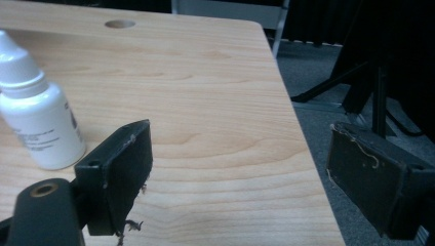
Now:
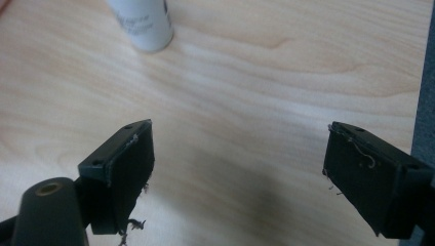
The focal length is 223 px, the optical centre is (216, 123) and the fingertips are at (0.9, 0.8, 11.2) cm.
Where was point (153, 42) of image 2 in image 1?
[61, 157]
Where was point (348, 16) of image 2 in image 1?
[237, 112]
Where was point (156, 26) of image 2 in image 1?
[64, 139]
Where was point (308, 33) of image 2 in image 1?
[210, 127]
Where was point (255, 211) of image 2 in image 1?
out of view
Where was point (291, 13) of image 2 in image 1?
[193, 118]
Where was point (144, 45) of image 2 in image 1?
[50, 161]
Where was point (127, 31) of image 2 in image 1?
[30, 149]
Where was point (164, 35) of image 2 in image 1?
[73, 149]
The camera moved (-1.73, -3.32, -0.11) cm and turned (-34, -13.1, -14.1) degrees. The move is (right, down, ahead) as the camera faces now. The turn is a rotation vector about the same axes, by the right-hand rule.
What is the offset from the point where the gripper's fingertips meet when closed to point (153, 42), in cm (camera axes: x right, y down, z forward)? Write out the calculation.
Match in image 1: (61, 157)
Lens distortion: small
Corrected for the turn = (61, 157) rotated by (34, 13.1, 14.1) degrees = (126, -13)
Parallax in y = -13 - 42 = -55 px
Pixels from centre = -13 - 123 = -136 px
Depth = (focal length × move down - pixels from centre × move ahead) / parallax = (223 × (-3.32) - (-136) × (-0.11)) / (-55) = (-740.36 - 14.96) / (-55) = -755.32 / (-55) = 13.7 cm
Right of the camera = (x - centre x) × depth / focal length = (153 - 216) × 13.7 / 223 = -3.9 cm
Down from the camera = (y - centre y) × depth / focal length = (42 - 123) × 13.7 / 223 = -5.0 cm
Offset = (right, down, depth) - fingertips = (-3.9, -5.0, 13.7) - (0.9, 0.8, 11.2) = (-4.8, -5.8, 2.5) cm
Is that point where the fingertips would close? no
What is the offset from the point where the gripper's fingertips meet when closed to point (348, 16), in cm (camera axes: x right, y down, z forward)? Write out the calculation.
Match in image 1: (237, 112)
Lens distortion: small
Corrected for the turn = (237, 112) rotated by (34, 13.1, 14.1) degrees = (327, -33)
Parallax in y = -33 - 16 = -49 px
Pixels from centre = -33 - 123 = -156 px
Depth = (focal length × move down - pixels from centre × move ahead) / parallax = (223 × (-3.32) - (-156) × (-0.11)) / (-49) = (-740.36 - 17.16) / (-49) = -757.52 / (-49) = 15.5 cm
Right of the camera = (x - centre x) × depth / focal length = (348 - 216) × 15.5 / 223 = 9.2 cm
Down from the camera = (y - centre y) × depth / focal length = (16 - 123) × 15.5 / 223 = -7.4 cm
Offset = (right, down, depth) - fingertips = (9.2, -7.4, 15.5) - (0.9, 0.8, 11.2) = (8.3, -8.2, 4.3) cm
Is that point where the fingertips would close? no
